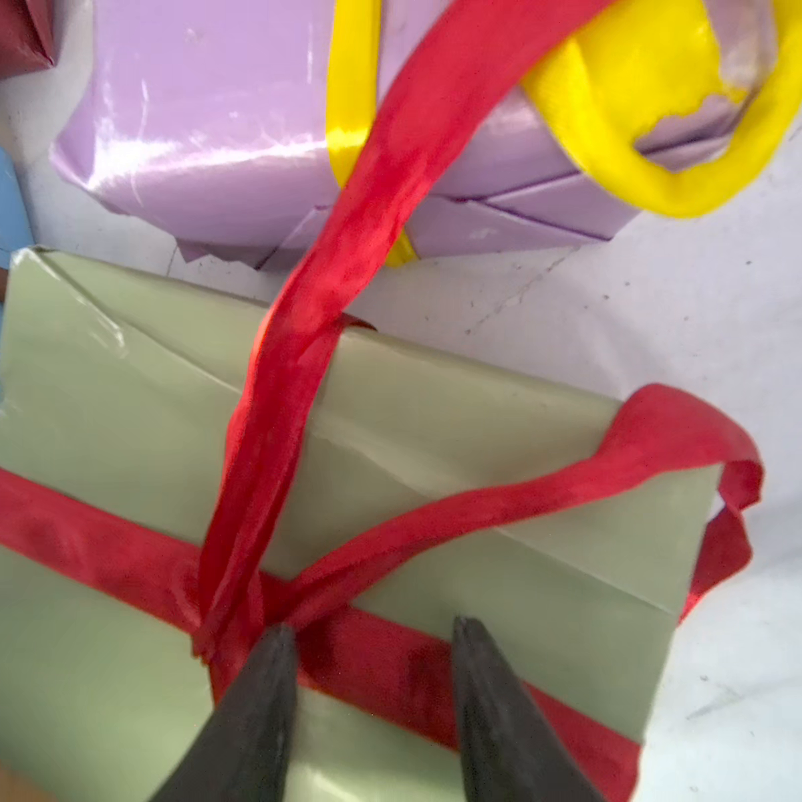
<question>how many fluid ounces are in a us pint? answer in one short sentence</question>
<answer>there are 16 us fluid ounces in a us pint.</answer>
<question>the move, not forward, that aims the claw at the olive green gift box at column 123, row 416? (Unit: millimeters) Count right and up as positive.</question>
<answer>-60, +34</answer>
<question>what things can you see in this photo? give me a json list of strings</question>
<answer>["green wrapped gift", "red ribbon", "lilac wrapped gift", "yellow ribbon", "dark red object at the corner", "light blue object at the edge", "white surface", "gripper fingers"]</answer>
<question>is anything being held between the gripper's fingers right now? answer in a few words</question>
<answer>no, nothing gripped</answer>
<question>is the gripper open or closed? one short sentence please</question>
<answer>the gripper is open, with a gap between its two fingers.</answer>
